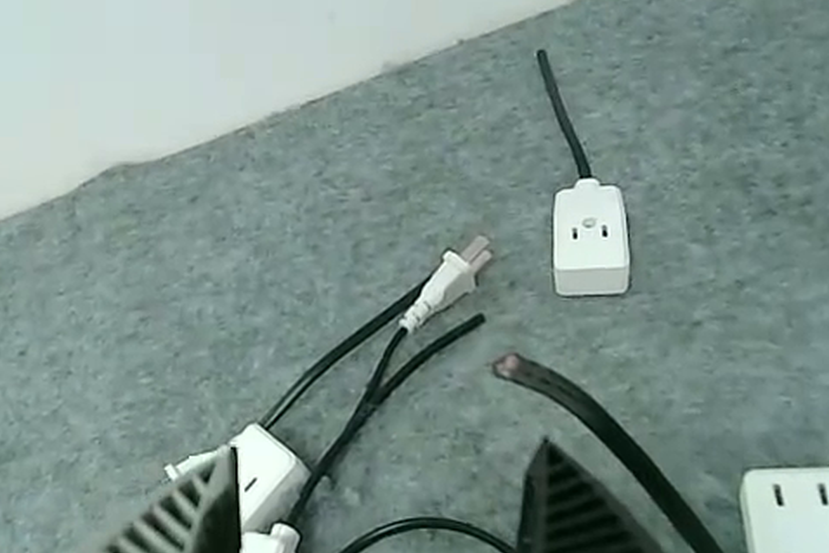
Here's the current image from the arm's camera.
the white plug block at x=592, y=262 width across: 3.0 cm.
